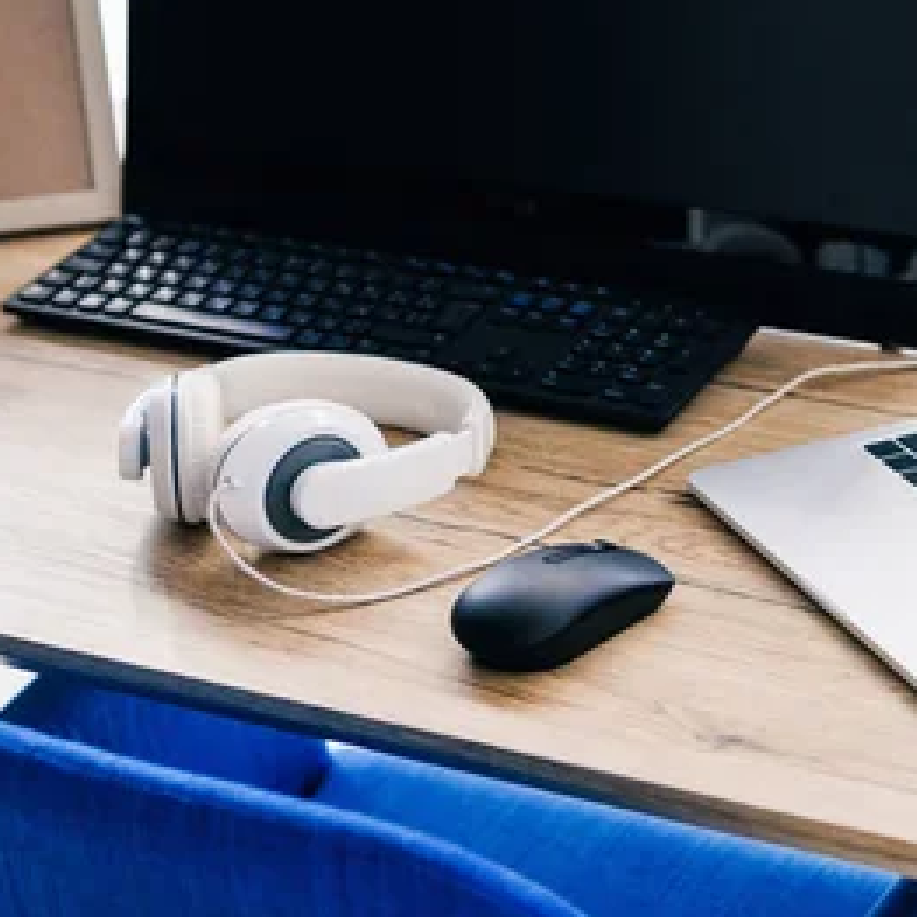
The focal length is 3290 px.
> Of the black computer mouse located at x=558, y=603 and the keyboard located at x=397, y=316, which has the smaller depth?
That would be the black computer mouse.
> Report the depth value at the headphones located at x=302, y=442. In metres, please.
The camera is 1.53 m from the headphones located at x=302, y=442.
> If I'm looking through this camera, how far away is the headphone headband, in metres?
It's 1.67 m away.
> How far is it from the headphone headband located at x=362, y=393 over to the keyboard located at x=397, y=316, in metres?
I get 0.09 m.
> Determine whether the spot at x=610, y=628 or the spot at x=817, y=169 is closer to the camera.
The spot at x=610, y=628.
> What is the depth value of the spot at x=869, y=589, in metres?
Looks like 1.50 m.
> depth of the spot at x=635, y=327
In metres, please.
It's about 1.73 m away.
